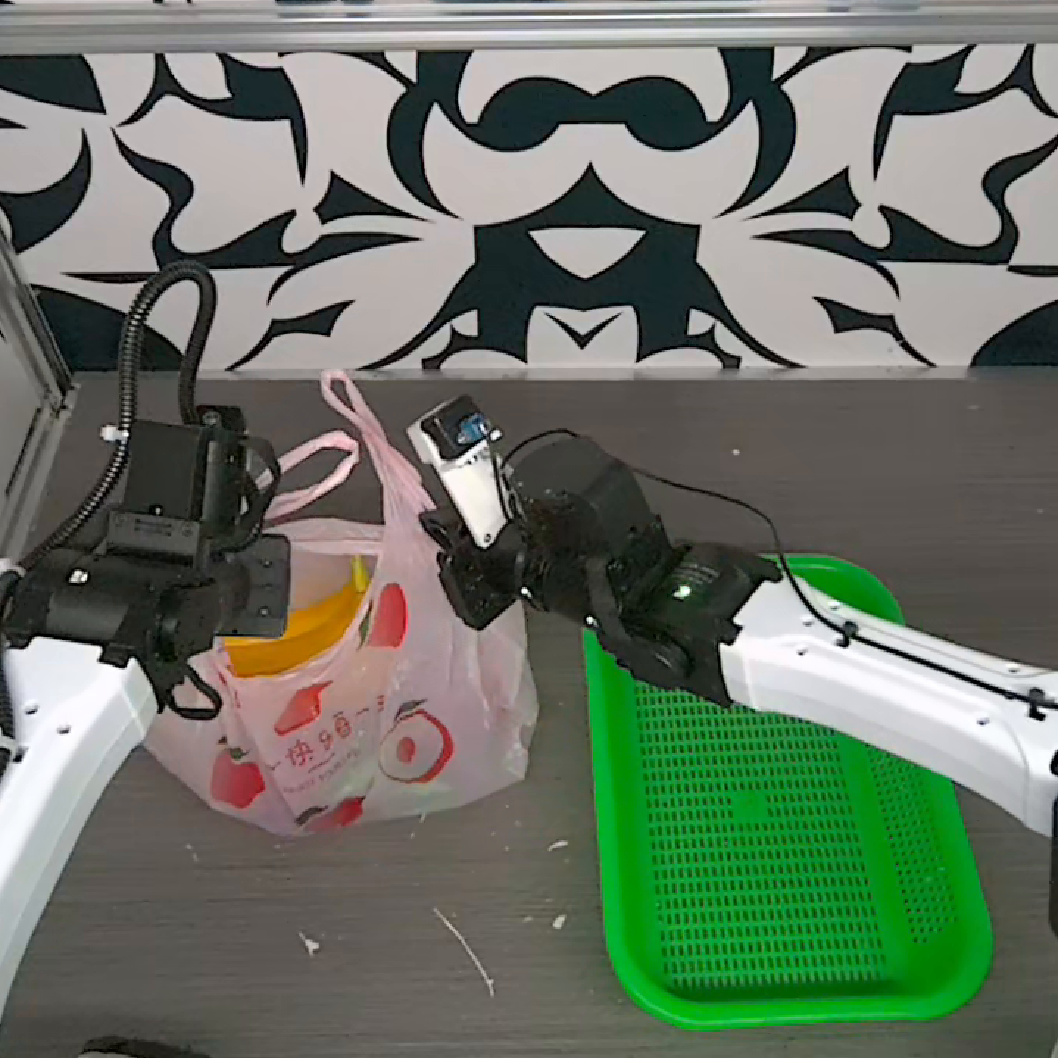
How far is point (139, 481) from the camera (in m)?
0.594
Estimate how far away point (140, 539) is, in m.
0.594
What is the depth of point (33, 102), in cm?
102.9
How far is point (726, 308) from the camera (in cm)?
123.4
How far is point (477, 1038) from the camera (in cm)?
81.5
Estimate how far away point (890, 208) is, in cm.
113.8
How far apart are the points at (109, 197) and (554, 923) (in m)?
0.803
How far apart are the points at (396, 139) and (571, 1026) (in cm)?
78.9
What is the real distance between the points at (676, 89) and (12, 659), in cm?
78.1
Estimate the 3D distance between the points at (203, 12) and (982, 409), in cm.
88.7
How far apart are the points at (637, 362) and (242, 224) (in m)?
0.460
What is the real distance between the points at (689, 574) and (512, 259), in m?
0.628
